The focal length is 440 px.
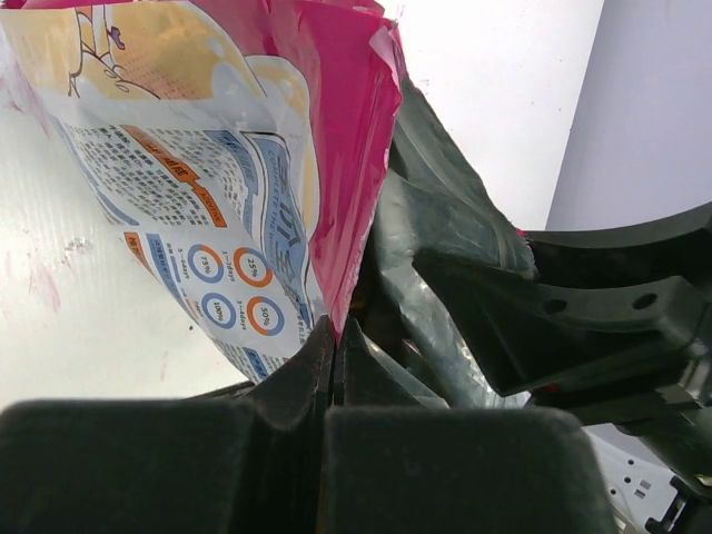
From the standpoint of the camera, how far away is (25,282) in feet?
1.036

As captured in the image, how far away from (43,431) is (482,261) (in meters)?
0.168

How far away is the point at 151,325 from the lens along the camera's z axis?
386 mm

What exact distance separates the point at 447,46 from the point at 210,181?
0.389 metres

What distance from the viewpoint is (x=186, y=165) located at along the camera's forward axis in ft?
0.667

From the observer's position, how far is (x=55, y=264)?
323 mm

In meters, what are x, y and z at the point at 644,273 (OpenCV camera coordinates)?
(0.113, 0.000, 0.171)

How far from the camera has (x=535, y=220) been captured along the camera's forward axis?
0.729 metres

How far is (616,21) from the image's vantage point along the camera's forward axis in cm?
65.5

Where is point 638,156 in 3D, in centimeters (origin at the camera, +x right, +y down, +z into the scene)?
(43.1, -17.9, 66.6)

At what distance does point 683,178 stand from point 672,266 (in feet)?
1.953

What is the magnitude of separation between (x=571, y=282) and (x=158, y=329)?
0.343 meters

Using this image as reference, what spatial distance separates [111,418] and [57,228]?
1.151 ft

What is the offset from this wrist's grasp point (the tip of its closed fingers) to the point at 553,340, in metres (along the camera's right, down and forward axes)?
(0.084, 0.009, 0.023)

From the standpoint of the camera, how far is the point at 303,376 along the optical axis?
9.3 centimetres

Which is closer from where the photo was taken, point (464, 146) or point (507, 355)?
point (507, 355)

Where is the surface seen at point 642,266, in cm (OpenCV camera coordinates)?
(11.2, -0.2, 17.0)

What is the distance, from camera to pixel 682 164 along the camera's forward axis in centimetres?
62.4

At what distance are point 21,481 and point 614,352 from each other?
164 mm

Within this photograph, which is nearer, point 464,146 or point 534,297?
point 534,297

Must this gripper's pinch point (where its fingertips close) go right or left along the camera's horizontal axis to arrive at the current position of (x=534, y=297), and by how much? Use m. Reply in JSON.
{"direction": "right", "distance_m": 0.075}

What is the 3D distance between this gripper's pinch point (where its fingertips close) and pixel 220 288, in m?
0.114

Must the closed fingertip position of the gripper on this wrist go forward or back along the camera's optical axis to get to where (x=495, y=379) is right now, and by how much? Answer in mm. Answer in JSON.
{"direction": "forward", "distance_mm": 49}

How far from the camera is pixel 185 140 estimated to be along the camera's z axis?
0.631ft

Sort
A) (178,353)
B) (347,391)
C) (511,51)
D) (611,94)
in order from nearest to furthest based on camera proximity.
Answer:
(347,391) → (178,353) → (511,51) → (611,94)

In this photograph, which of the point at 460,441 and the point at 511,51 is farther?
the point at 511,51

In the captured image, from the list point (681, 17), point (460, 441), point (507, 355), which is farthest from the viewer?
point (681, 17)
